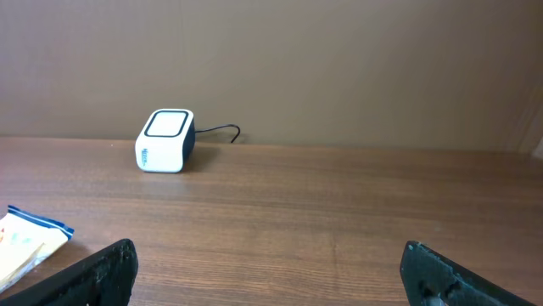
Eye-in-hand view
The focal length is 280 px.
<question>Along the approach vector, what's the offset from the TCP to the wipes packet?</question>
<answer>172 mm</answer>
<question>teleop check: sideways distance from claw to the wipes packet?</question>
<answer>Left: 270 mm</answer>
